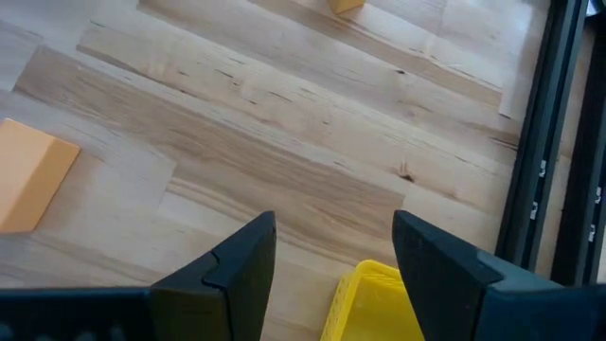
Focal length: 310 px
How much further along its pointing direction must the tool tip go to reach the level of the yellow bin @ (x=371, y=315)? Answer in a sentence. Measured along the approach axis, the fingertips are short of the yellow bin by 78 millimetres.
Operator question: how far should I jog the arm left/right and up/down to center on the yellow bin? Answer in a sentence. The in-plane displacement between the gripper axis and the yellow bin amounts to 35 millimetres to the right and 123 millimetres down.
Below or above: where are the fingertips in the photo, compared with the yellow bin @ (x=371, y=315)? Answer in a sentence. In the photo, the fingertips are above the yellow bin @ (x=371, y=315).
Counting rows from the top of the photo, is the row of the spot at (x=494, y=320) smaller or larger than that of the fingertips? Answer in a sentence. The row number is larger for the spot at (x=494, y=320).
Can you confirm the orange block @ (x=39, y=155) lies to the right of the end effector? no
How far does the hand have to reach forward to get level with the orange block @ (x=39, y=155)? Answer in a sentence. Moving straight along its axis, the tool tip reaches the level of the orange block @ (x=39, y=155) after 74 millimetres.
